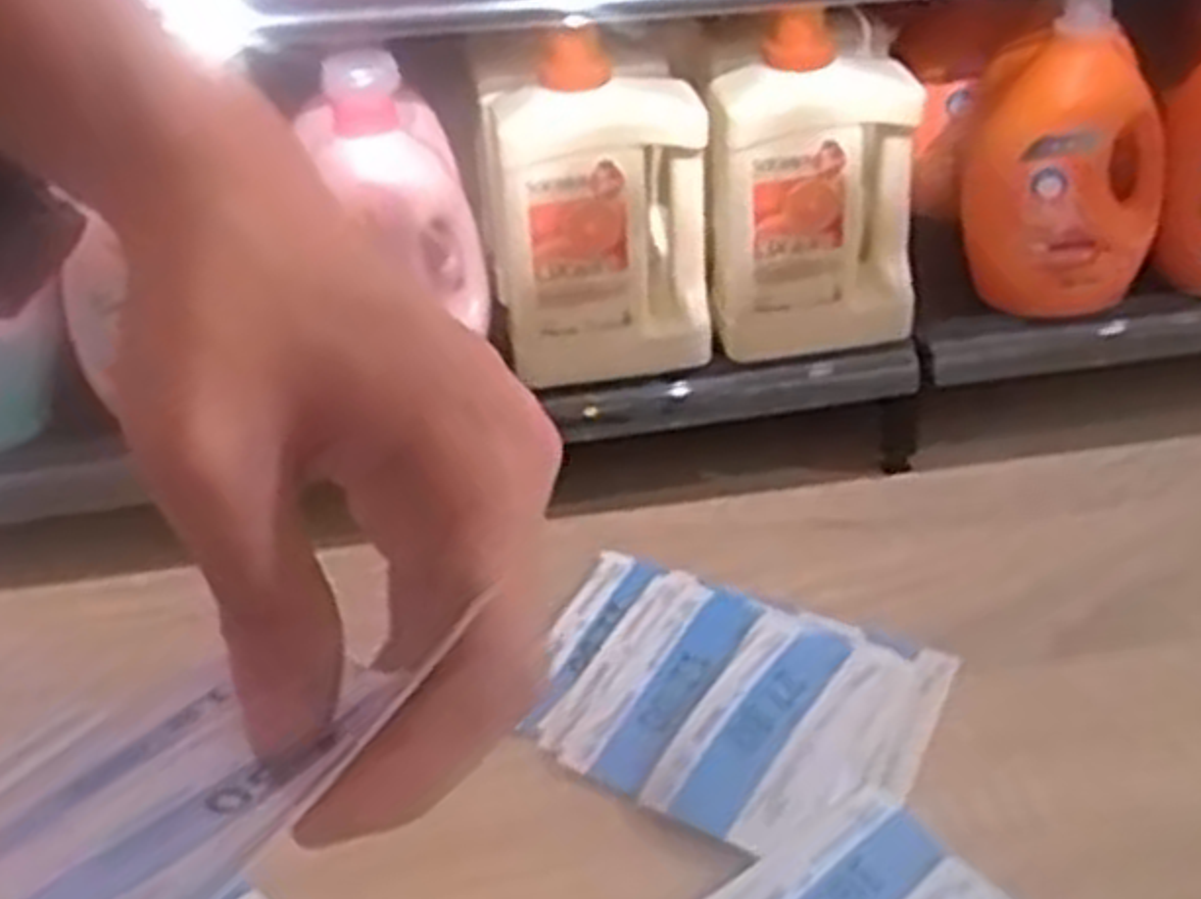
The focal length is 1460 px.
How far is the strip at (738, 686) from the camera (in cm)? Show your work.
Edges: (549, 656), (917, 774)
Real span: about 11.4 cm
Span in the image = sqrt((917 - 549)^2 + (774 - 656)^2) = 386 px
Depth = focal length * real span / span in the image = 1460 * 11.4 / 386 = 43.1 cm
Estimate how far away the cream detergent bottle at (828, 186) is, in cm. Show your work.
Edges: (807, 6), (816, 356)
Real span: about 33.1 cm
Span in the image = sqrt((816 - 807)^2 + (356 - 6)^2) = 350 px
Depth = focal length * real span / span in the image = 1460 * 33.1 / 350 = 138.1 cm
